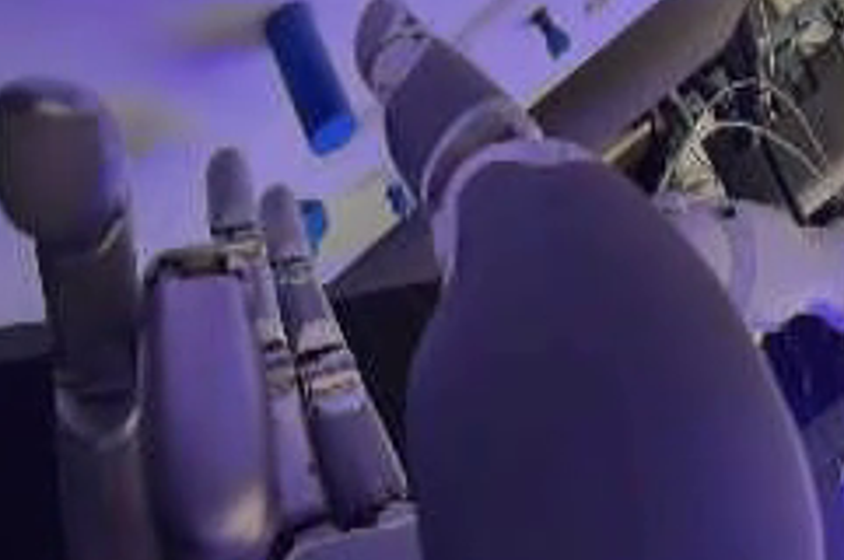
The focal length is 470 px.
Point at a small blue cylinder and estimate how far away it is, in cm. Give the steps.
Pixel: (313, 89)
Edges: (282, 9), (339, 148)
Size in pixels = √((339 − 282)² + (148 − 9)²) = 150 px
Physical size ≈ 4.1 cm
Depth = focal length × physical size / size in pixels = 470 × 4.1 / 150 = 12.8 cm
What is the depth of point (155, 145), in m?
0.162
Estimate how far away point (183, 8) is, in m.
0.125
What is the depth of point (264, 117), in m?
0.191
